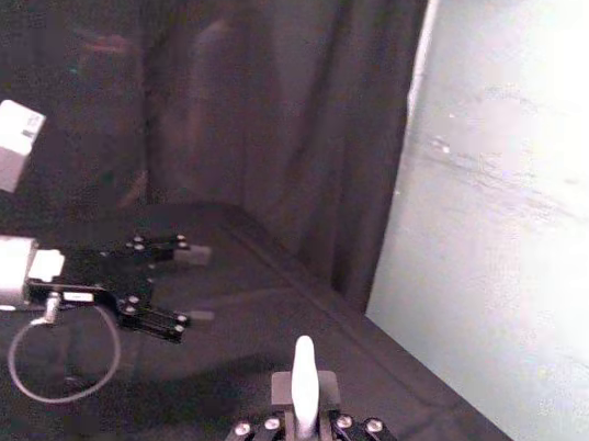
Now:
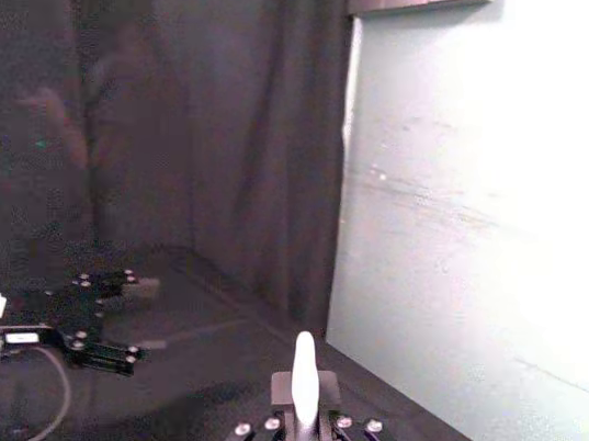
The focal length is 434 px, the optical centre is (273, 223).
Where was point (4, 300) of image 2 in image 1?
[63, 258]
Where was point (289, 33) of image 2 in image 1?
out of view
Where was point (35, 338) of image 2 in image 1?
[90, 298]
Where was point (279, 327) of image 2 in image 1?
[321, 298]
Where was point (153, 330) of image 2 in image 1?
[199, 291]
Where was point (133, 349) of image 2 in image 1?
[182, 318]
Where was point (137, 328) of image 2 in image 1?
[186, 289]
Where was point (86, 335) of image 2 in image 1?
[137, 300]
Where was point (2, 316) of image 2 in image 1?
[60, 274]
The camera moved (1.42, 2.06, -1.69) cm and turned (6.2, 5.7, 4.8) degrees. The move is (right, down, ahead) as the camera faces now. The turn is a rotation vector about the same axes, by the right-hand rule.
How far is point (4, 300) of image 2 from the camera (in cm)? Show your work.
Same point in image 1: (63, 258)
Lens distortion: small
Without the rotation = (63, 258) rotated by (-6.2, -5.7, -4.8) degrees = (9, 330)
Parallax in y = 330 - 300 = 30 px
Pixels from centre = 330 - 223 = 107 px
Depth = (focal length * move down - pixels from centre * move ahead) / parallax = (434 * 2.06 - 107 * (-1.69)) / 30 = (894.04 - (-180.83)) / 30 = 1074.87 / 30 = 35.8 cm
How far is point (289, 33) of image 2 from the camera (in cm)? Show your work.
Same point in image 1: out of view, so can't triangulate
Estimated depth: about 83.2 cm
